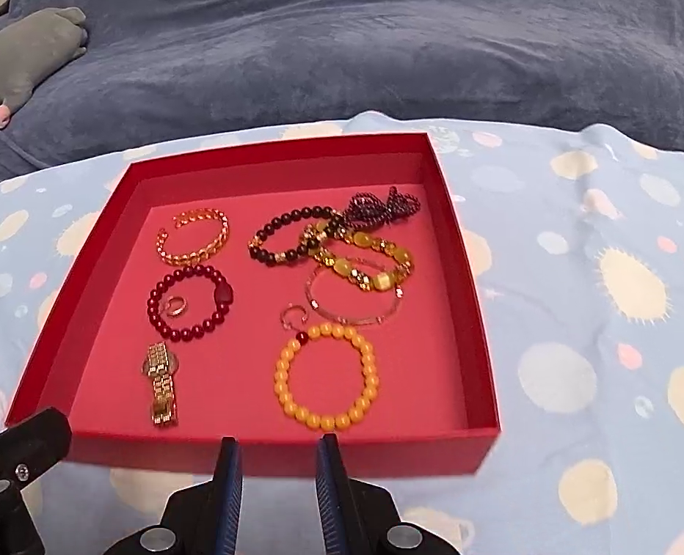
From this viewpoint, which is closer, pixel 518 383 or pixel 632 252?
pixel 518 383

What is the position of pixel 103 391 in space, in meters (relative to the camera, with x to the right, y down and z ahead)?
(-0.146, 0.068, 0.246)

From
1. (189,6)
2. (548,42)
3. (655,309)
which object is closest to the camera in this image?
(655,309)

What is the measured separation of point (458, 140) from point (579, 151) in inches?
4.75

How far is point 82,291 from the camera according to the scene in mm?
265

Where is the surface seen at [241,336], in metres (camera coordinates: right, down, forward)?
(-0.061, 0.035, 0.270)

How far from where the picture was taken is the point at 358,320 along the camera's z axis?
0.879 feet

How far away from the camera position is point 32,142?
0.831 metres

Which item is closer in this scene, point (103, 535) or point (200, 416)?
point (103, 535)

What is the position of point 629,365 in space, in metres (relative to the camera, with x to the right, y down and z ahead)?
(0.177, 0.046, 0.234)

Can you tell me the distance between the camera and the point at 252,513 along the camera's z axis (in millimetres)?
193

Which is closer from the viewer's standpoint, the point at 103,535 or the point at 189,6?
the point at 103,535

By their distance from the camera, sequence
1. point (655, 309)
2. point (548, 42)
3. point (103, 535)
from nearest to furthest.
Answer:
point (103, 535), point (655, 309), point (548, 42)

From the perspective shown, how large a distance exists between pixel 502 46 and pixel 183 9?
82.3 cm

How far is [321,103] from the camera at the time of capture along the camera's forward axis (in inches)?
31.89

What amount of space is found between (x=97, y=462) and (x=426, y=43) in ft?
2.772

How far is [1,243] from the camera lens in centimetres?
38.1

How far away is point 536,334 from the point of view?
0.837ft

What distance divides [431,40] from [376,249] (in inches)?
25.95

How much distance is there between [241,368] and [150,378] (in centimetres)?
5.5

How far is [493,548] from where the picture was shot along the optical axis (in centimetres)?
17.3

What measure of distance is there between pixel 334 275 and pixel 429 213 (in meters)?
0.092

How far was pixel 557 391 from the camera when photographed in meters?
0.228
